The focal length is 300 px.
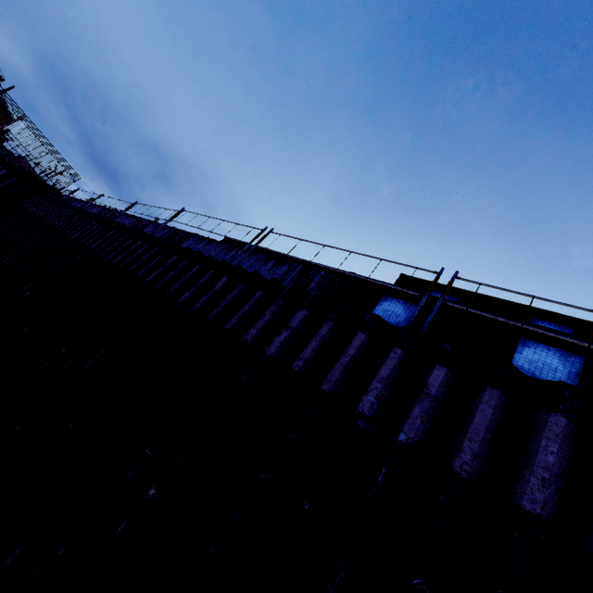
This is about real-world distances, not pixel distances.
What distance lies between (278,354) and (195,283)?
294cm

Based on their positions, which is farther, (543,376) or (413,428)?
(543,376)

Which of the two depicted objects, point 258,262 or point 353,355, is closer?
point 353,355

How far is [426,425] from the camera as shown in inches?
117

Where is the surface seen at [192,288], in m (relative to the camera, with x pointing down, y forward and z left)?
(-0.15, 5.81, 2.04)

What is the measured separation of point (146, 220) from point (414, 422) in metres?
16.8

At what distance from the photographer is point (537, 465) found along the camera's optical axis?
8.05ft

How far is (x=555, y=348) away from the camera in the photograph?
5324 mm

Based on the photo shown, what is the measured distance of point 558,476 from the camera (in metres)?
2.41

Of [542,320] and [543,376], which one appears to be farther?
[542,320]

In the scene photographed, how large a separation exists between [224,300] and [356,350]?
8.50ft

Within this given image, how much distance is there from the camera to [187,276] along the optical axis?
616 centimetres

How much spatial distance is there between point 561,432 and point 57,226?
15508mm

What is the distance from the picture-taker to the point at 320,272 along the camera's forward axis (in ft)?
28.5

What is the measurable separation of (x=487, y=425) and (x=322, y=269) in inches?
255

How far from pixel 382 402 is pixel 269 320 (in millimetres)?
2071

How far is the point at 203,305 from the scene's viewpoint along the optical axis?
540 centimetres

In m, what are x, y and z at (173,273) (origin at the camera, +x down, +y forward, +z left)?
(-0.49, 6.43, 2.66)

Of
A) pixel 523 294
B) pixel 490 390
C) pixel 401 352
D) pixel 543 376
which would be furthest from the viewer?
pixel 543 376

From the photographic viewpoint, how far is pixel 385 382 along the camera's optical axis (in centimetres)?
335

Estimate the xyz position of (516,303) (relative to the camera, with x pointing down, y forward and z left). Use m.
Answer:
(0.21, 8.78, -6.52)

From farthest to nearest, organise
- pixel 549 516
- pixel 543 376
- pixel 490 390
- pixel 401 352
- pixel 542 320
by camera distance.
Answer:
pixel 542 320
pixel 543 376
pixel 401 352
pixel 490 390
pixel 549 516

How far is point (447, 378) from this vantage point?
3.19 m
